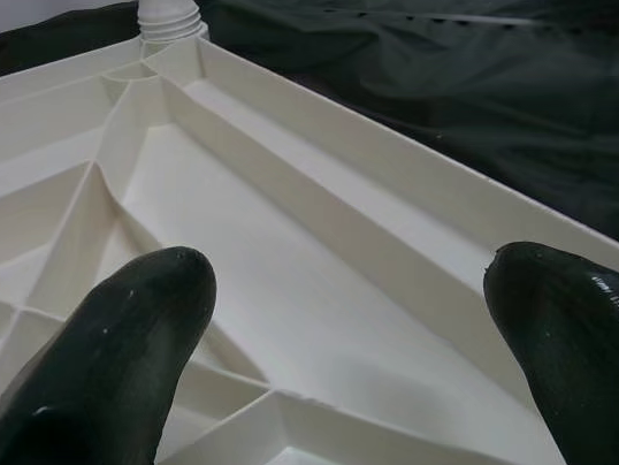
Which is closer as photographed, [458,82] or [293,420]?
[293,420]

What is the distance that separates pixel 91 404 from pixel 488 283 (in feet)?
0.255

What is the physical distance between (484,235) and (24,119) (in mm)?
270

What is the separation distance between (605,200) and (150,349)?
0.199 metres

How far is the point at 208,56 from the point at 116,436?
1.026 feet

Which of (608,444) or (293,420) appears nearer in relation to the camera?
(608,444)

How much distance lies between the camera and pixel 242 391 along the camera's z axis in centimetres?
13.3

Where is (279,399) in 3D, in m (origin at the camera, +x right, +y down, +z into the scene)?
(-0.008, 0.046, 0.129)

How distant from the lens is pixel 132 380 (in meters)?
0.066

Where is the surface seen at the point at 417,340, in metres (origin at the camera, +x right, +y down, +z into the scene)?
(0.037, 0.037, 0.161)

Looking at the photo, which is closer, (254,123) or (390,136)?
(390,136)

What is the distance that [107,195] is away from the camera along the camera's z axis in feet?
0.738

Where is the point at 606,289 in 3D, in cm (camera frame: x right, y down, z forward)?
(4.3, 0.8, 6.8)

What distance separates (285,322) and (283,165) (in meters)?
0.084

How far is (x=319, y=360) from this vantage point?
0.156 m

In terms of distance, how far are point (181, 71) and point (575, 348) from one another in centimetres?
32.6

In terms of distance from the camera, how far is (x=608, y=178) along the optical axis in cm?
21.1

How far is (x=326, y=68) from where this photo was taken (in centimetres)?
34.2

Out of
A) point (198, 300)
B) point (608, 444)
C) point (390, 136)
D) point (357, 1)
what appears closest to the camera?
point (608, 444)

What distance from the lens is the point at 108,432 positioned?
6.1 centimetres

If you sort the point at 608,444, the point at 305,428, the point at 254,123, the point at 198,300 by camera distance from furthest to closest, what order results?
the point at 254,123, the point at 305,428, the point at 198,300, the point at 608,444

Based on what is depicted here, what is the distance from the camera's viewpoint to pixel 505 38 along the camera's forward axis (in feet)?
1.172

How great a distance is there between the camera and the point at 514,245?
0.305 ft
